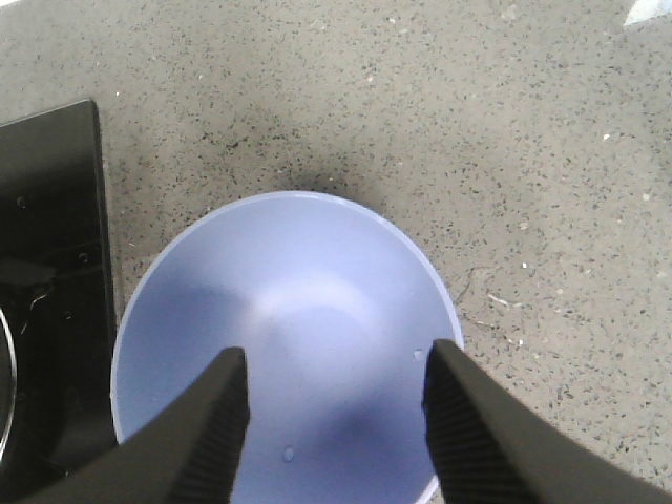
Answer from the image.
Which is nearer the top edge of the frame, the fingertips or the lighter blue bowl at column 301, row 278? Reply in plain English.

The lighter blue bowl at column 301, row 278 is nearer the top of the frame than the fingertips.

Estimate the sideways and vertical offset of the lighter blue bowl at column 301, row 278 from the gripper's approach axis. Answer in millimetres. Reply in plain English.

Aligning the claw with the lighter blue bowl at column 301, row 278 in the gripper frame takes 20 mm to the left and 50 mm down.

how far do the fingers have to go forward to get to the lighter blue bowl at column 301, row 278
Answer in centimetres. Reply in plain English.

Along where the gripper points, the separation between its tips and the lighter blue bowl at column 301, row 278 is 16.5 cm.

